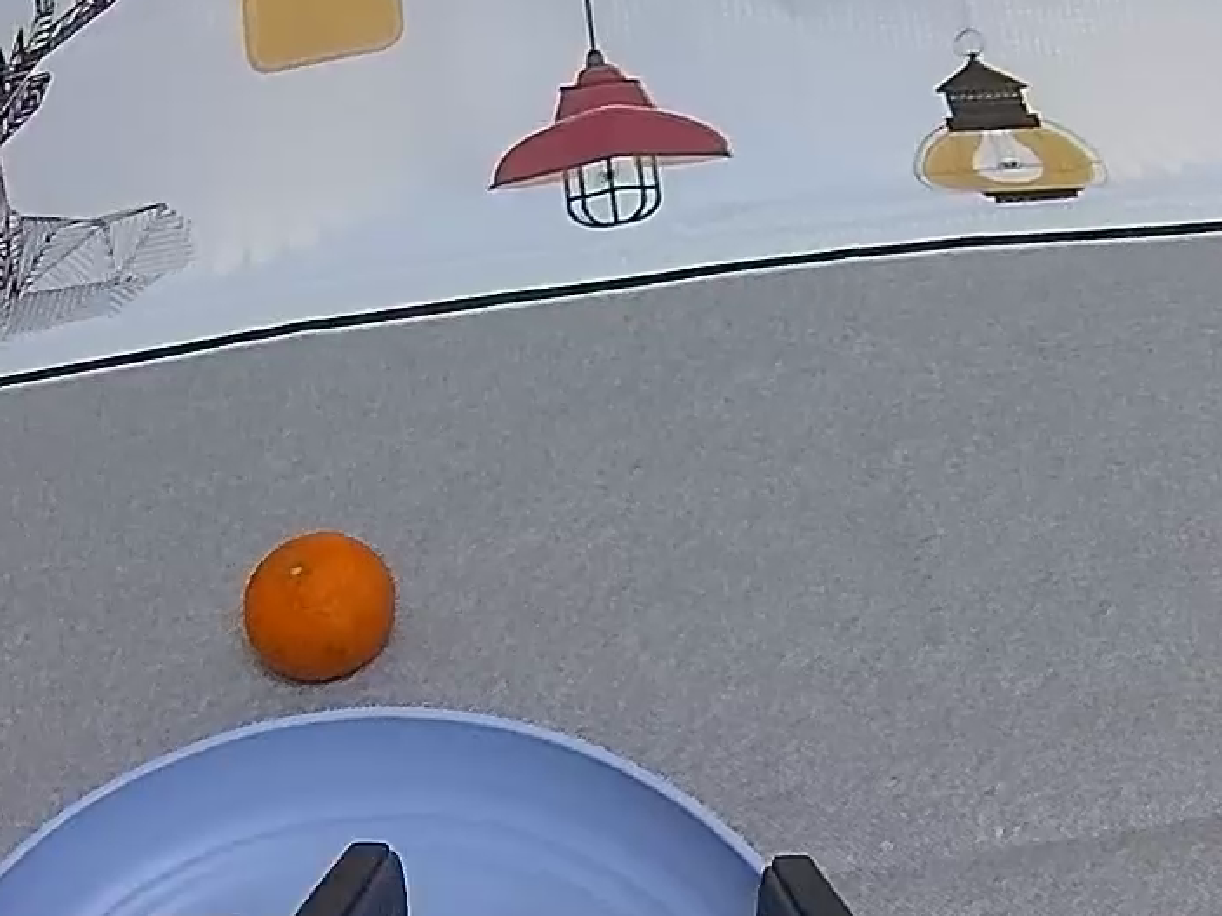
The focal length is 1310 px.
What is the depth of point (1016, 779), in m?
0.27
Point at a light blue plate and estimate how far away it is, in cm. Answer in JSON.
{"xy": [560, 873], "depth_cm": 25.9}
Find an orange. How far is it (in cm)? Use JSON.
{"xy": [318, 598], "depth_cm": 30.5}
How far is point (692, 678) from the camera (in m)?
0.30
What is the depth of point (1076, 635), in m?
0.29
